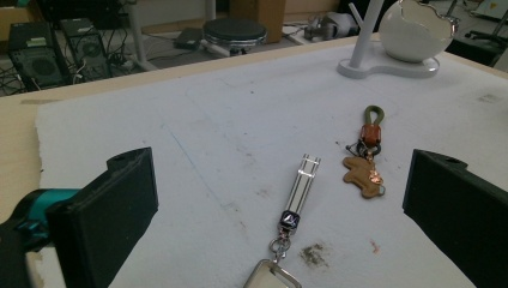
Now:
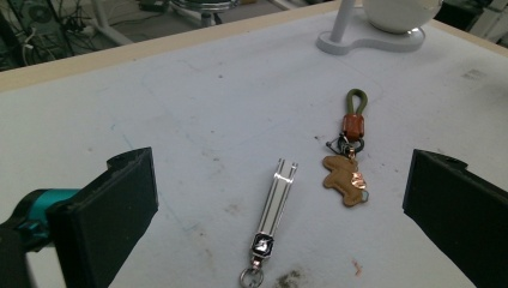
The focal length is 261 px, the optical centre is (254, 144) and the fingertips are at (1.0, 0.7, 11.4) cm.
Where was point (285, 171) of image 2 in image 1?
[308, 166]
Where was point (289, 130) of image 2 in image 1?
[312, 135]
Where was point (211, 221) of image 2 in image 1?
[245, 201]
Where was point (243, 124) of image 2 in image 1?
[272, 129]
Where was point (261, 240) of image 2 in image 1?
[289, 216]
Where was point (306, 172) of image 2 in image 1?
[327, 168]
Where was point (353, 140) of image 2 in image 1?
[370, 146]
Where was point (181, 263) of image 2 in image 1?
[219, 230]
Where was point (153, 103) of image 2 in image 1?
[195, 110]
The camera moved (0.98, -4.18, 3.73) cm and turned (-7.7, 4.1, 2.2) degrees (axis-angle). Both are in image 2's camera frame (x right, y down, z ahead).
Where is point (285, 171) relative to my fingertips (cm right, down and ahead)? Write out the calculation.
Same point in image 1: (308, 166)
Lens distortion: small
With the camera's turn undone = (308, 166) rotated by (7.7, -4.1, -2.2) degrees = (289, 129)
Disparity in y = 129 - 171 = -42 px
Pixels from centre = 129 - 144 = -15 px
Depth = (focal length × move down - pixels from centre × move ahead) / disparity = (261 × (-4.18) - (-15) × 3.73) / (-42) = (-1090.98 - (-55.95)) / (-42) = -1035.03 / (-42) = 24.6 cm
Right of the camera = (x - centre x) × depth / focal length = (285 - 254) × 24.6 / 261 = 2.9 cm
Down from the camera = (y - centre y) × depth / focal length = (171 - 144) × 24.6 / 261 = 2.5 cm
Offset = (right, down, depth) - fingertips = (2.9, 2.5, 24.6) - (1.0, 0.7, 11.4) = (1.9, 1.8, 13.2) cm
Would closing now pinch that exact spot? no
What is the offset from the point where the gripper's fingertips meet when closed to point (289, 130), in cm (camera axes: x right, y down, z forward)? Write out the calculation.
Same point in image 1: (312, 135)
Lens distortion: small
With the camera's turn undone = (312, 135) rotated by (7.7, -4.1, -2.2) degrees = (292, 98)
Disparity in y = 98 - 130 = -32 px
Pixels from centre = 98 - 144 = -46 px
Depth = (focal length × move down - pixels from centre × move ahead) / disparity = (261 × (-4.18) - (-46) × 3.73) / (-32) = (-1090.98 - (-171.58)) / (-32) = -919.4 / (-32) = 28.7 cm
Right of the camera = (x - centre x) × depth / focal length = (289 - 254) × 28.7 / 261 = 3.8 cm
Down from the camera = (y - centre y) × depth / focal length = (130 - 144) × 28.7 / 261 = -1.5 cm
Offset = (right, down, depth) - fingertips = (3.8, -1.5, 28.7) - (1.0, 0.7, 11.4) = (2.8, -2.2, 17.3) cm
Would closing now pinch that exact spot? no
